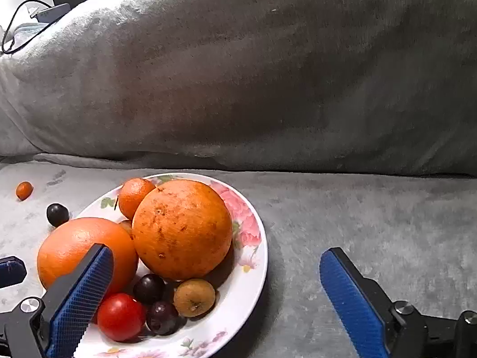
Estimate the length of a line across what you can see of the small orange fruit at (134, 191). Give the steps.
Physical size ~ 3.4 cm
Edge pixels: (120, 211), (144, 179)
Size in the image = sqrt((144 - 120)**2 + (211 - 179)**2) = 40 px
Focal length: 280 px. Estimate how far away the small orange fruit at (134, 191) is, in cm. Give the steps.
Depth = focal length * physical size / size in the image = 280 * 3.4 / 40 = 23.8 cm
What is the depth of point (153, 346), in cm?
14.8
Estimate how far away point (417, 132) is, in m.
0.20
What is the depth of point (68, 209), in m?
0.29
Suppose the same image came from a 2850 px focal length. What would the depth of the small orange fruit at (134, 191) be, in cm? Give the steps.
Depth = focal length * physical size / size in the image = 2850 * 3.4 / 40 = 242.2 cm
